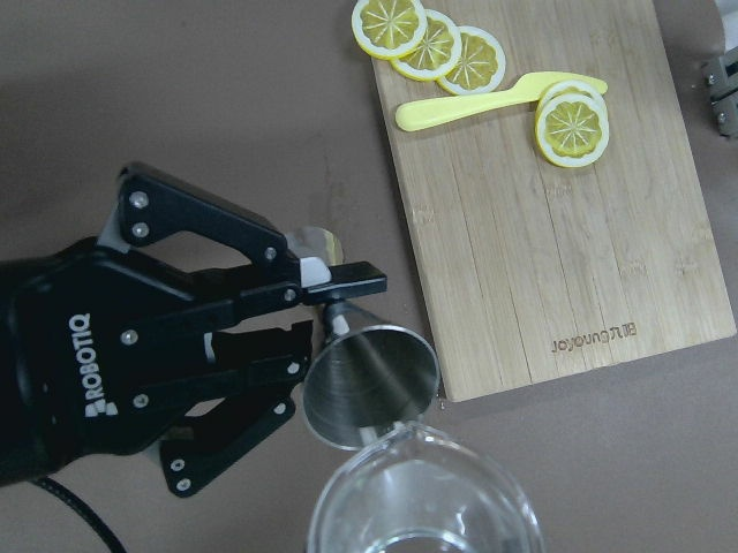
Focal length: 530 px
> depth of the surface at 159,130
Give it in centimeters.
40.8 centimetres
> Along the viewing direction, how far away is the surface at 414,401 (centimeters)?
18.6 centimetres
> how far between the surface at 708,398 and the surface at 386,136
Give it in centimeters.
33.7 centimetres
